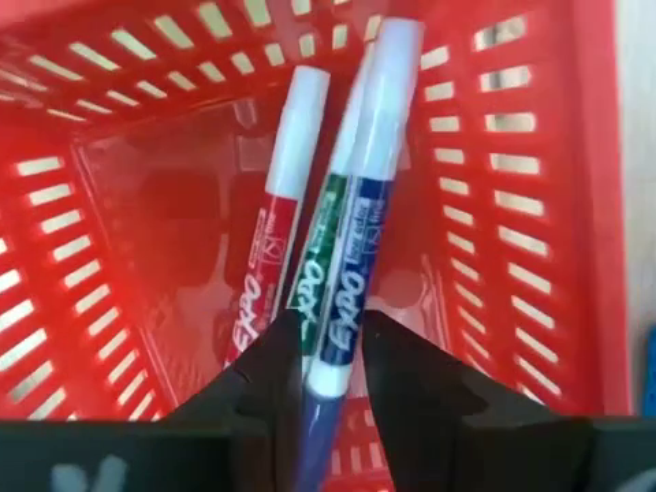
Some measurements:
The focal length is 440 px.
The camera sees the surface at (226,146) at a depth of 11.2 centimetres.
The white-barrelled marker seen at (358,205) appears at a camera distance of 10.4 centimetres.
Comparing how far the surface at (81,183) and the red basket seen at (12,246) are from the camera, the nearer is the red basket seen at (12,246).
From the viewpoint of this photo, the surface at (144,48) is 7.2 centimetres away.
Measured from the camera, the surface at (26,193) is 9.3 centimetres away.
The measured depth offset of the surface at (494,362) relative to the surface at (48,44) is 4.9 centimetres.
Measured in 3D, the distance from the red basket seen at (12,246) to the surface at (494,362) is 11.3 centimetres.
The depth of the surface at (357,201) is 10.4 centimetres.
